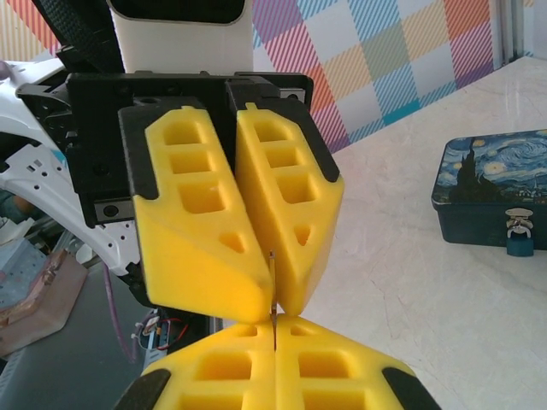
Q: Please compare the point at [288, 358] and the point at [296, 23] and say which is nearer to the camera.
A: point at [288, 358]
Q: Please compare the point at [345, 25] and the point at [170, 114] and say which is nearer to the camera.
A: point at [170, 114]
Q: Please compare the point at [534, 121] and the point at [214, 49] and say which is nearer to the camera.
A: point at [214, 49]
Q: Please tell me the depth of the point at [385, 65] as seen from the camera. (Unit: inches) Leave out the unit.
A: 27.8
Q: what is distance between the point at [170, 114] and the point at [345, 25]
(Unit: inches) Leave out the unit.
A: 26.0
